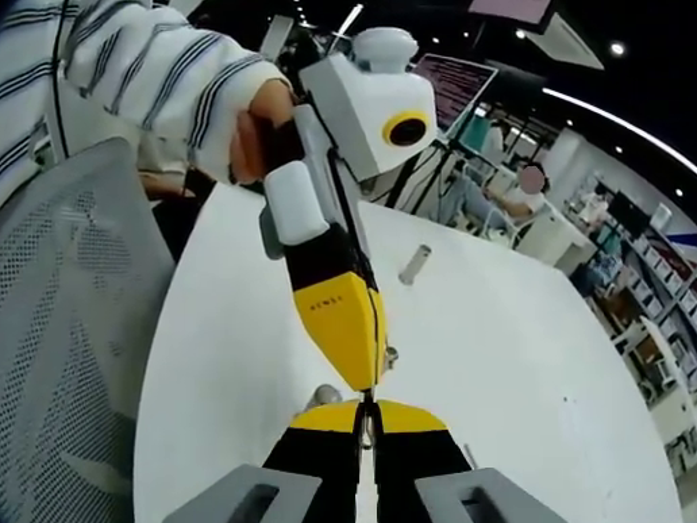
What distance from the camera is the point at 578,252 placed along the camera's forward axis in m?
2.787

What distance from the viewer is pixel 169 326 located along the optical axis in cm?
23.0

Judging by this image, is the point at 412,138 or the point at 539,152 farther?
the point at 539,152

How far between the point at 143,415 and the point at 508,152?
19.743 ft

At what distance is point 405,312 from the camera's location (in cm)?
37.3

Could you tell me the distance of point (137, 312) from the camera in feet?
0.725

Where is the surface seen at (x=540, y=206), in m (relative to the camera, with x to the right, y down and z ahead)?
(1.474, -0.449, 1.814)

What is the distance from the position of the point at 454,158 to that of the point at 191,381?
2240mm

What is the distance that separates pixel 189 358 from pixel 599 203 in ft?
15.559

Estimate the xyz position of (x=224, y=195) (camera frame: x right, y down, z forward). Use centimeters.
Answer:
(-20.4, -11.0, 43.2)

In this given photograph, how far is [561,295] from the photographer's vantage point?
692mm

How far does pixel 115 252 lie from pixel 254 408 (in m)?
0.190

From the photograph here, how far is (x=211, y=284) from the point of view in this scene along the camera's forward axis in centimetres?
28.9

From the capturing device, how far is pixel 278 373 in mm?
241

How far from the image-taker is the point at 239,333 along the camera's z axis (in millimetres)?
259

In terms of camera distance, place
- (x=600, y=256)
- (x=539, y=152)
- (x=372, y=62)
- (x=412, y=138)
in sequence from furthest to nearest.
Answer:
1. (x=539, y=152)
2. (x=600, y=256)
3. (x=412, y=138)
4. (x=372, y=62)

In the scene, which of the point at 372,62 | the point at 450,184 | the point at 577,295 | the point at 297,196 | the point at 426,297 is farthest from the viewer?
the point at 450,184

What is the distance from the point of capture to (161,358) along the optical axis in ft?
0.664

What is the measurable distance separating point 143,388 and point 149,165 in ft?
2.175

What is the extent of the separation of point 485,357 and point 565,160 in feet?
19.449

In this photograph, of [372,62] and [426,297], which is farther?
[426,297]

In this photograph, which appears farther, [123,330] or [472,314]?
[472,314]

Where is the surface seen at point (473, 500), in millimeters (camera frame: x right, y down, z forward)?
(28, 54, 43)
